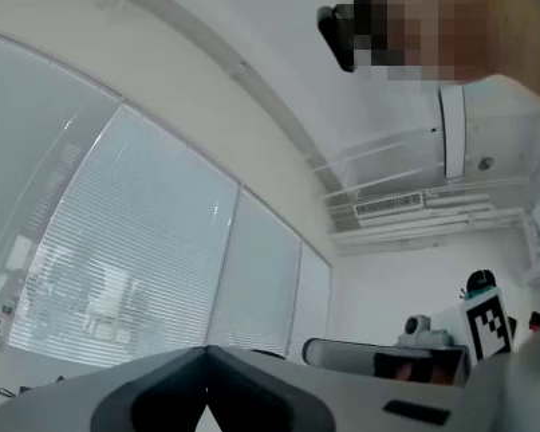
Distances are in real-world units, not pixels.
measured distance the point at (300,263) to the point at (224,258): 1.18 m
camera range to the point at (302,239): 2.47 m
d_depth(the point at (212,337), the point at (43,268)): 0.66 m
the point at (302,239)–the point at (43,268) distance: 2.39 m
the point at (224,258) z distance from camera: 1.41 m
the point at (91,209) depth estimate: 0.75 m
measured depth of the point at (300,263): 2.34 m
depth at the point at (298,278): 2.22 m
